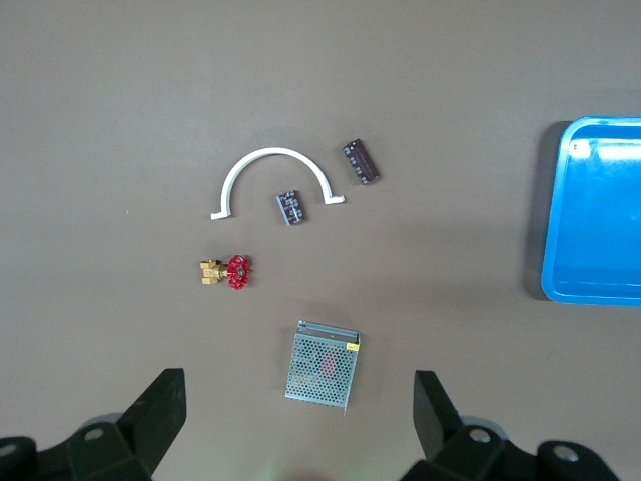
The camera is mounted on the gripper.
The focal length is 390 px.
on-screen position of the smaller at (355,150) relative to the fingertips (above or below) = Above
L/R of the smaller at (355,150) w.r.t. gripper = Right
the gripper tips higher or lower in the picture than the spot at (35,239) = Lower
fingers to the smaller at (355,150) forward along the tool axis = 40.4 cm
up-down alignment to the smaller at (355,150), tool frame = Up: 16.1 cm
